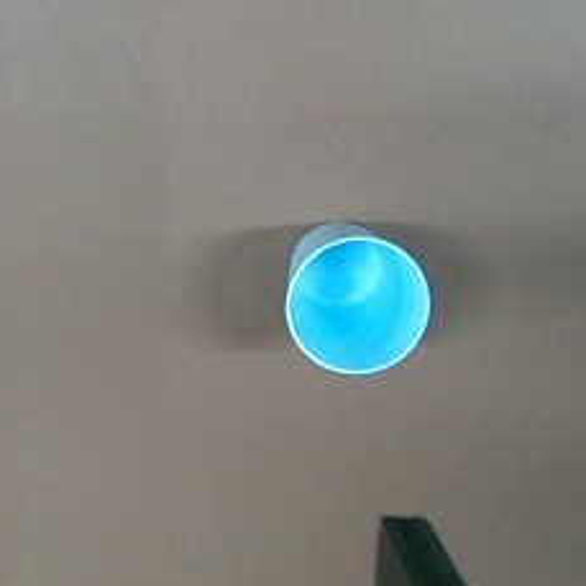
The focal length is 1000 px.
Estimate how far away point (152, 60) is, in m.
0.598
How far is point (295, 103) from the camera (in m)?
0.598
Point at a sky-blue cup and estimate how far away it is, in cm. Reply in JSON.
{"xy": [359, 298], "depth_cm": 59.5}
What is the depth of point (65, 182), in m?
0.614
